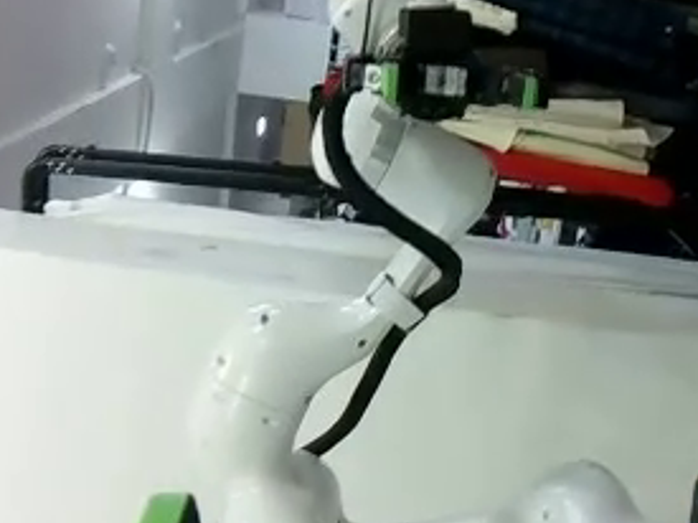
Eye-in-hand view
- please estimate depth for the point at (82, 473)
- 2.01 m
- Please compare the point at (536, 260) and the point at (156, 270) and say which is nearer to the camera.
- The point at (156, 270)
- depth of the point at (440, 191)
- 0.82 m
- How far is it from the point at (440, 191) over to the point at (536, 260)?
- 1.49 m
- please estimate depth for the point at (569, 39)
- 1.77 m
- Estimate, in the real 3D scene, the distance from the point at (569, 39) to the point at (156, 270).
- 0.97 m
- How far does the point at (648, 465) lie from the point of view of this shot?
- 2.00 m
- Where along the depth axis is the point at (21, 341), counting from the camera?
- 1.93 m
